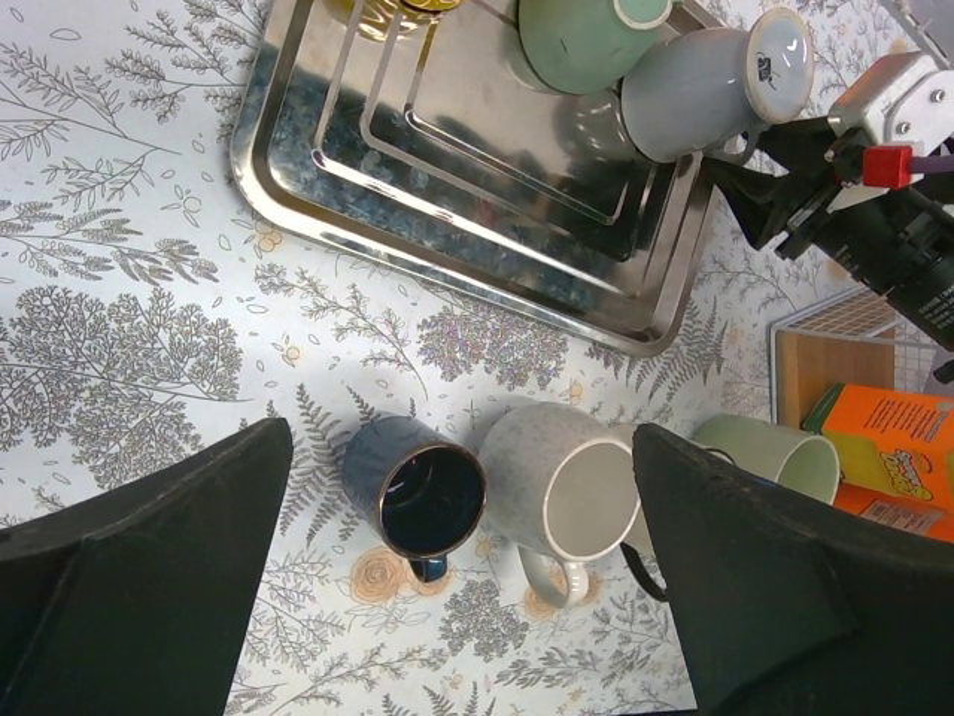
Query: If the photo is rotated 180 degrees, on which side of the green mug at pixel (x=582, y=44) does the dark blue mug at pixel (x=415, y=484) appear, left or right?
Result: Right.
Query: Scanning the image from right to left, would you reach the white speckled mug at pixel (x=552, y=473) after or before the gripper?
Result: Before.
